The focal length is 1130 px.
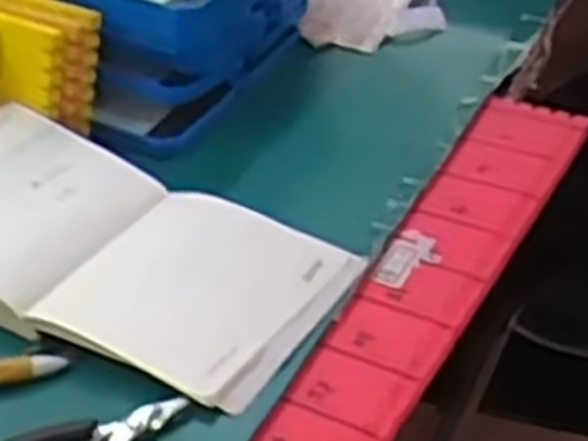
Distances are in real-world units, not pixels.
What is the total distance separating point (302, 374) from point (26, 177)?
0.205 m

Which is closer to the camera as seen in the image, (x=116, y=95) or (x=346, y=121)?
(x=116, y=95)

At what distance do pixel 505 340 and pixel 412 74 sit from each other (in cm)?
27.6

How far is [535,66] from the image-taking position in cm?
82.5

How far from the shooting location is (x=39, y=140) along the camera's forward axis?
659mm

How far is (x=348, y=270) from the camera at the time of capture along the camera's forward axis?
1.928 feet

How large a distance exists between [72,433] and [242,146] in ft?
1.012

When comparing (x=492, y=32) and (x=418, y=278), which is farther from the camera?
(x=492, y=32)

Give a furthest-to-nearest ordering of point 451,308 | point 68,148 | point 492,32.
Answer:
point 492,32 > point 68,148 > point 451,308

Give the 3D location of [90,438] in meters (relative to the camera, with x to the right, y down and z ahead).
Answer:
(-0.090, 0.096, 0.497)

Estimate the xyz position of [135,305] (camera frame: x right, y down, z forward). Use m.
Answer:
(-0.079, 0.042, 0.562)

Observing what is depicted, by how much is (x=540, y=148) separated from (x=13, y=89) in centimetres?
31.9

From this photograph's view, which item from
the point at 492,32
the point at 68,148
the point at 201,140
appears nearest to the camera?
the point at 68,148

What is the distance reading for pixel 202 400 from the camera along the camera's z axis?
509mm

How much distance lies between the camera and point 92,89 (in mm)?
696

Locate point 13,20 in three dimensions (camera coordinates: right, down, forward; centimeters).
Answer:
(-16.9, -12.1, 67.7)

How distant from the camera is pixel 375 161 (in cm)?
81.7

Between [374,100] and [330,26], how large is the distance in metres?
0.063

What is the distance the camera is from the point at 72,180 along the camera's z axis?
0.631m

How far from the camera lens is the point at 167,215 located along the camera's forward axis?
24.61 inches

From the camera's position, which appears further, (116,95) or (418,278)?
(116,95)

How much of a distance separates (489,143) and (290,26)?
7.50 inches

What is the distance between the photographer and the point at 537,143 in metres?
0.697
